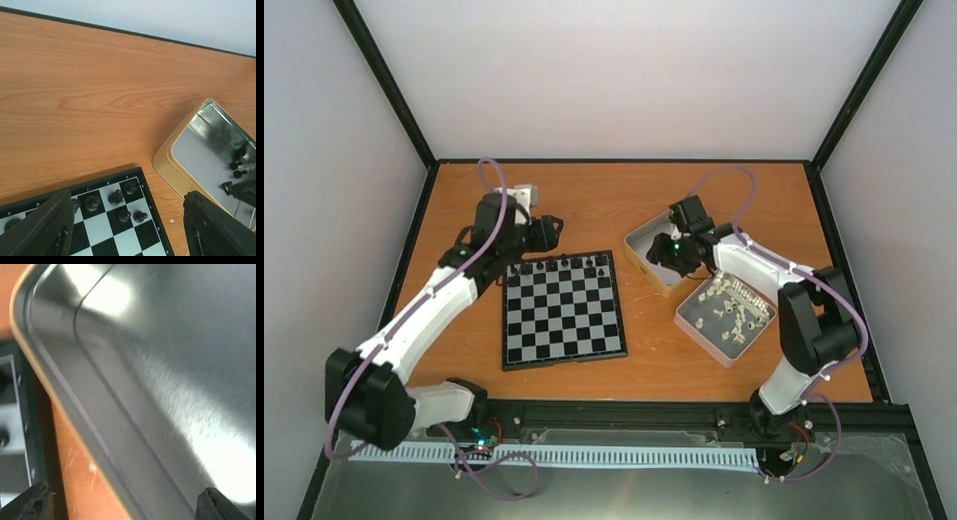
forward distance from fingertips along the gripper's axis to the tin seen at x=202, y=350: 8.3cm
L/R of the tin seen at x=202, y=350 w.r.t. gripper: right
